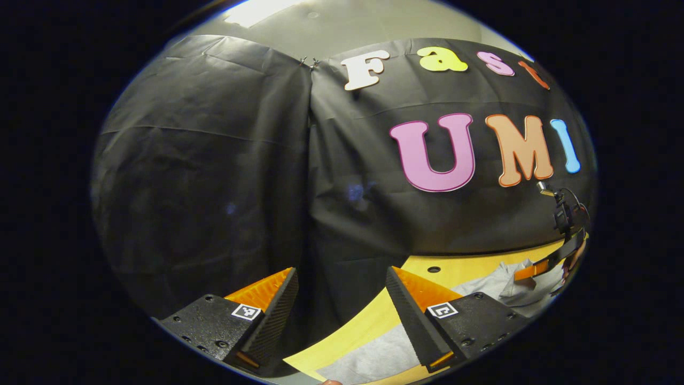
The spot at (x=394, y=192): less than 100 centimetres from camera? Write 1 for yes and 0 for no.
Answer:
1
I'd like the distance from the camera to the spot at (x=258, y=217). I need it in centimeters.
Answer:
Somewhere near 47.3 centimetres.
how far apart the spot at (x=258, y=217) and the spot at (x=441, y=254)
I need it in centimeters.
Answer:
My estimate is 73.4 centimetres.
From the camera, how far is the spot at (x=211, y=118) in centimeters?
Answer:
It's 33.6 centimetres away.
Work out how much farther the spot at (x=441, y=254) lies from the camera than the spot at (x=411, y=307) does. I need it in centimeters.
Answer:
Close to 54.3 centimetres.
